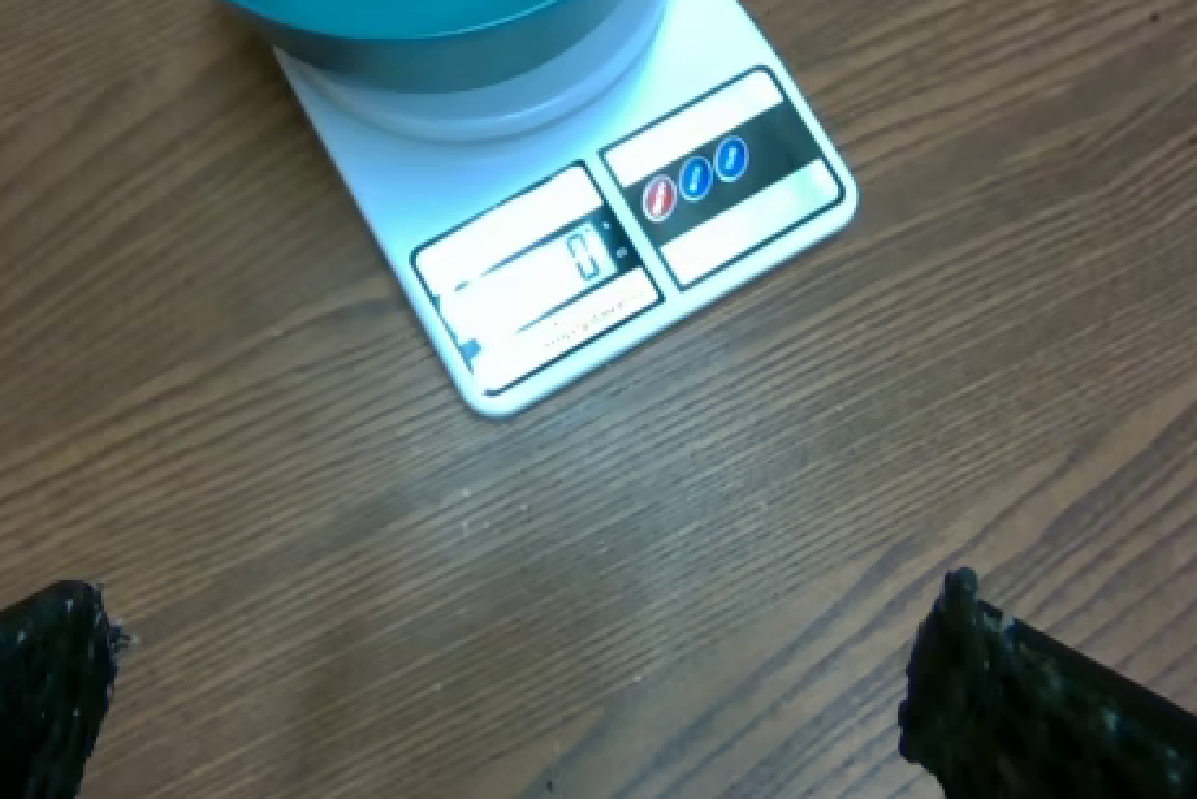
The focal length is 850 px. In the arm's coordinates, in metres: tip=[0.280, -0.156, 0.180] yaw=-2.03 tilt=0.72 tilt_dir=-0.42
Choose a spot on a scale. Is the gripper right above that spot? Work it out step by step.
Scale: at (581, 196)
Spot straight below the gripper: (538, 588)
Gap right in the image: about 0.014 m
Gap up in the image: about 0.126 m
Image right, in the arm's axes = (cos(yaw), sin(yaw)) = (cos(-2.03), sin(-2.03)) = (-0.443, -0.896)
Image up, in the arm's axes = (-sin(yaw), cos(yaw)) = (0.896, -0.443)
Move = gap right * image right + gap up * image up = 0.014 * (-0.443, -0.896) + 0.126 * (0.896, -0.443) = (0.107, -0.068) m
New position = tip + move = (0.280, -0.156) + (0.107, -0.068) = (0.387, -0.224) m
Length of the move = sqrt(0.107^2 + (-0.068)^2) = 0.127 m
Lined up (within 0.02 m)? 0.127 >= 0.02, so no
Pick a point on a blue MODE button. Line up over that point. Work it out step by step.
Blue MODE button: at (732, 152)
Spot straight below the gripper: (538, 588)
Gap right in the image: about 0.065 m
Gap up in the image: about 0.143 m
Image right, in the arm's axes = (cos(yaw), sin(yaw)) = (cos(-2.03), sin(-2.03)) = (-0.443, -0.896)
Image up, in the arm's axes = (-sin(yaw), cos(yaw)) = (0.896, -0.443)
Move = gap right * image right + gap up * image up = 0.065 * (-0.443, -0.896) + 0.143 * (0.896, -0.443) = (0.099, -0.122) m
New position = tip + move = (0.280, -0.156) + (0.099, -0.122) = (0.379, -0.278) m
Length of the move = sqrt(0.099^2 + (-0.122)^2) = 0.157 m
Already lined up (within 0.02 m)? 0.157 >= 0.02, so no
